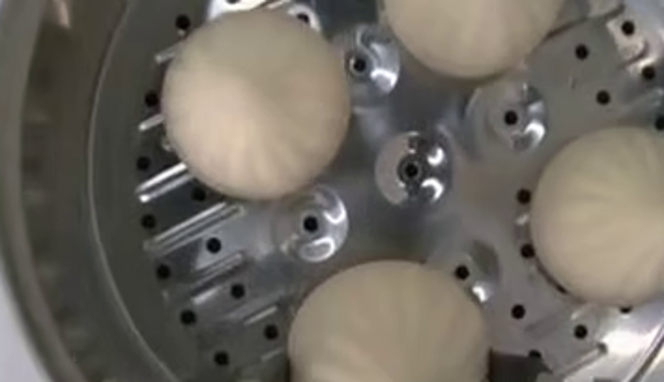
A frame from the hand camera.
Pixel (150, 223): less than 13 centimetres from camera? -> no
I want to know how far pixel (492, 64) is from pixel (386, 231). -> roughly 8.6 centimetres
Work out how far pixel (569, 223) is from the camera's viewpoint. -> roughly 25.3 centimetres
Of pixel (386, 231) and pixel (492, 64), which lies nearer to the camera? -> pixel (492, 64)
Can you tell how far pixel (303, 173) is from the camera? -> roughly 23.9 centimetres
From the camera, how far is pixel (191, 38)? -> roughly 24.4 centimetres
